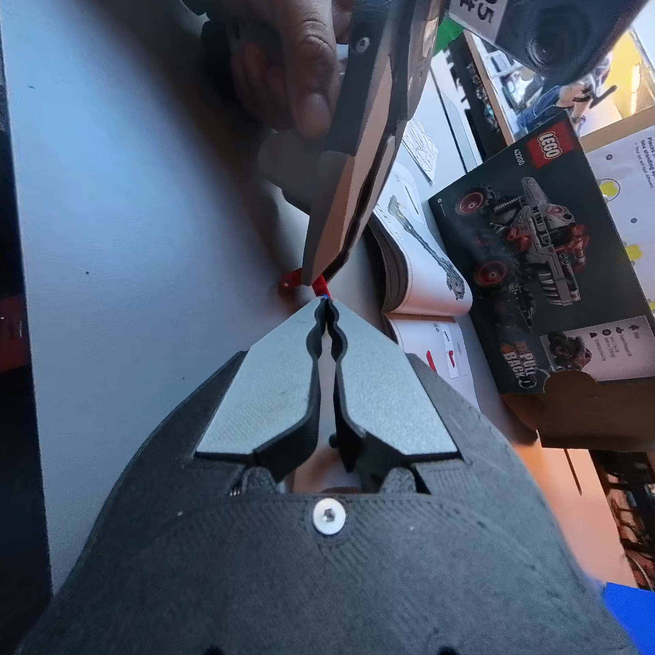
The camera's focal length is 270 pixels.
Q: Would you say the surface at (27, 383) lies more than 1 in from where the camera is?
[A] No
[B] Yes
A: B
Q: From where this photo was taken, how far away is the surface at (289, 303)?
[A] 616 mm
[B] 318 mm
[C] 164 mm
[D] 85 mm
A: C
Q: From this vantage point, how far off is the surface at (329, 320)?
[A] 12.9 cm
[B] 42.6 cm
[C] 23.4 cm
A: A
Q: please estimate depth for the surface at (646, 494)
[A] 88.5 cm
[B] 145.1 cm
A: B
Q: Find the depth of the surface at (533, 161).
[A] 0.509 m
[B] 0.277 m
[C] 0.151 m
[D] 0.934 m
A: B
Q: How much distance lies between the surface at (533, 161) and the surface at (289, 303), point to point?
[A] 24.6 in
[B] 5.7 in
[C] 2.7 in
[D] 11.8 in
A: D
